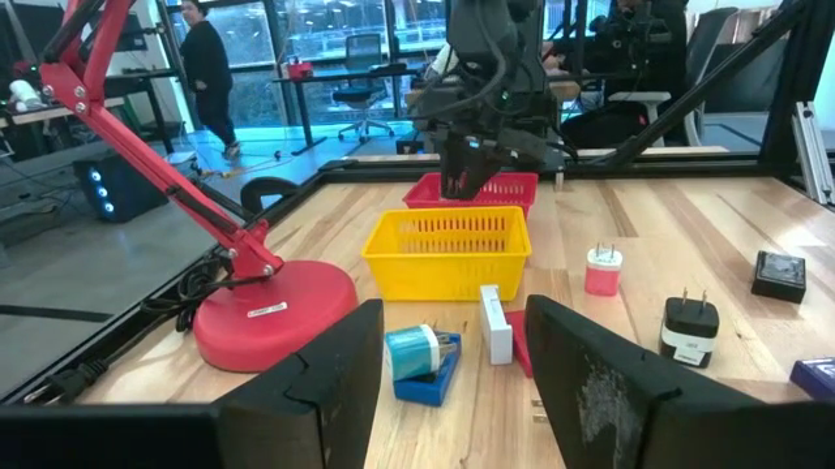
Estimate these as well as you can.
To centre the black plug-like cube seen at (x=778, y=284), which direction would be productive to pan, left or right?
right

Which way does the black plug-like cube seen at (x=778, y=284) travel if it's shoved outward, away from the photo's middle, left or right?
right

